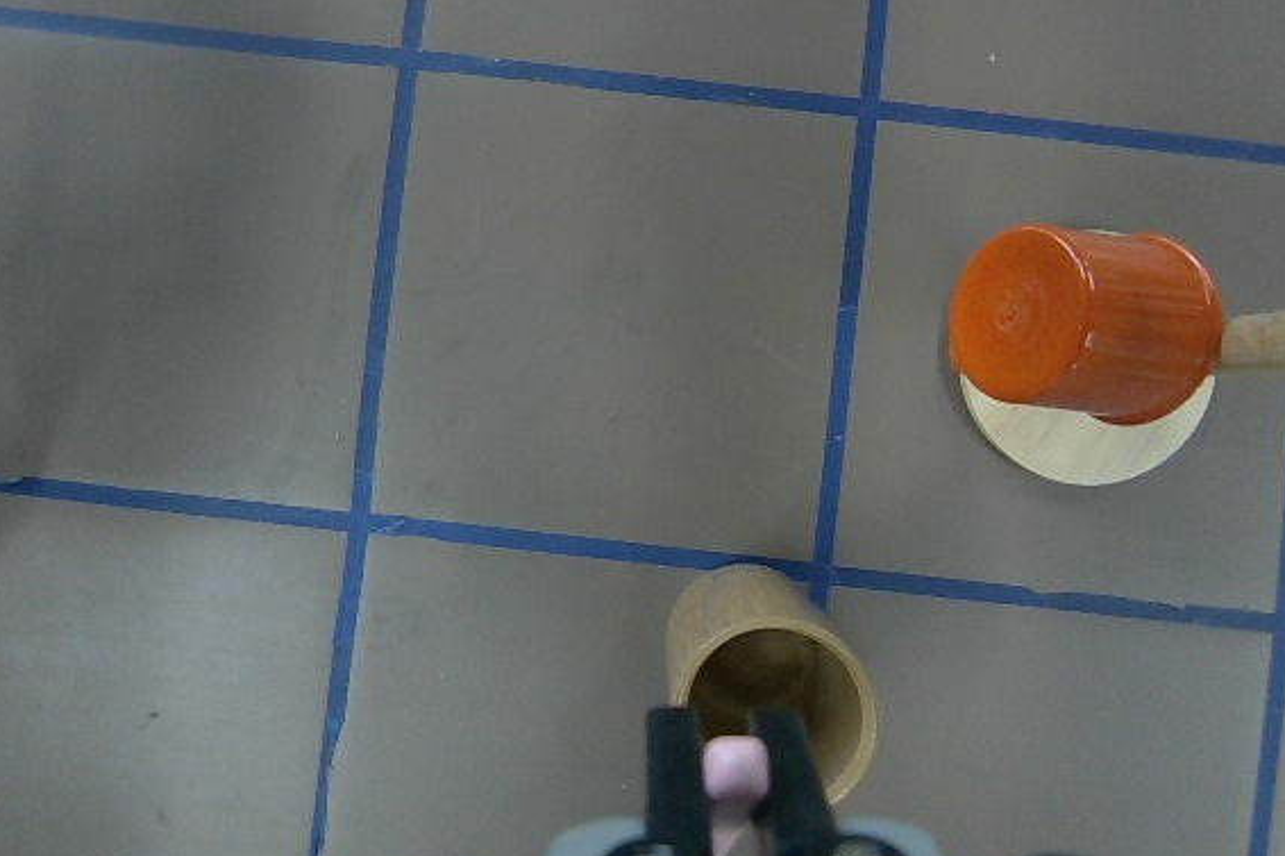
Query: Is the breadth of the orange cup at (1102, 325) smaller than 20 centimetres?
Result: yes
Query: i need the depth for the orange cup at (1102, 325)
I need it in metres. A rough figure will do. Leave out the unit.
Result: 0.36
